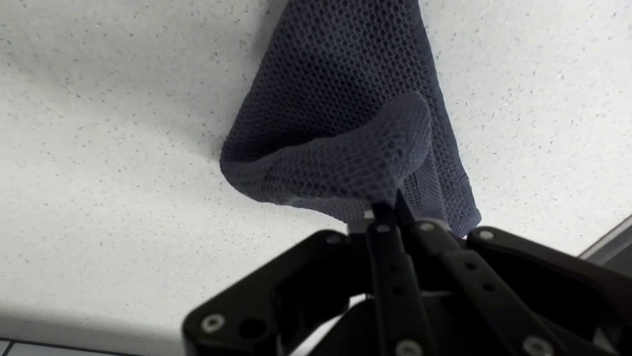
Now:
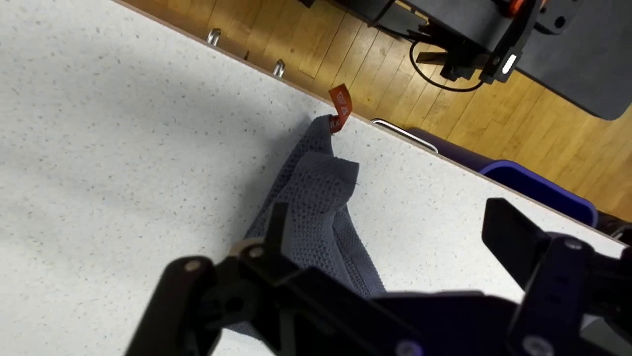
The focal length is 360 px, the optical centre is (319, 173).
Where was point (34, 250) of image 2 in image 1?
[3, 53]
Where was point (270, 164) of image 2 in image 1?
out of view
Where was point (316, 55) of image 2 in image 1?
out of view
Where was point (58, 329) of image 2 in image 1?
[63, 158]
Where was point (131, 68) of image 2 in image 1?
out of view
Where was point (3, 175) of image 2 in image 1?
out of view
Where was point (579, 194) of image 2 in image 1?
out of view
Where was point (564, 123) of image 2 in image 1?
out of view
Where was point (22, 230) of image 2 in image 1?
out of view
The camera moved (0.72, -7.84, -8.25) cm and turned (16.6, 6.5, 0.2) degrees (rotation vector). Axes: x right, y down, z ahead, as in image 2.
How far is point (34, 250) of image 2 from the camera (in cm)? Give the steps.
In image 1: (3, 53)
Lens distortion: small
With the camera's turn undone = (3, 53) rotated by (-16.6, -6.5, -0.2) degrees = (-57, 156)
Parallax in y = 156 − 250 = -94 px
Pixels from centre = 156 − 173 = -17 px
Depth = (focal length × move down − pixels from centre × move ahead) ÷ parallax = (360 × (-7.84) − (-17) × (-8.25)) ÷ (-94) = (-2822.4 − 140.25) ÷ (-94) = -2962.65 ÷ (-94) = 31.5 cm
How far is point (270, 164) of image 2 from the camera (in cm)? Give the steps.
In image 1: out of view, so can't triangulate
Estimated depth ≈ 31.9 cm
